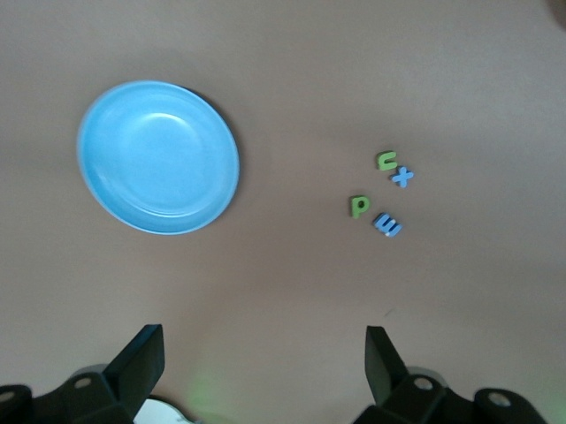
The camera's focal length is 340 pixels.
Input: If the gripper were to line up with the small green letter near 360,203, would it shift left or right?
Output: right
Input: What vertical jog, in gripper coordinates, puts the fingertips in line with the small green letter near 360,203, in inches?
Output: up by 2.0 in
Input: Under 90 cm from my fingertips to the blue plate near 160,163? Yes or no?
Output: yes
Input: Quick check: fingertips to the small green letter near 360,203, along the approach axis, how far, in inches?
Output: about 13.3 in
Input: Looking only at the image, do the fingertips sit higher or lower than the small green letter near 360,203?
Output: lower
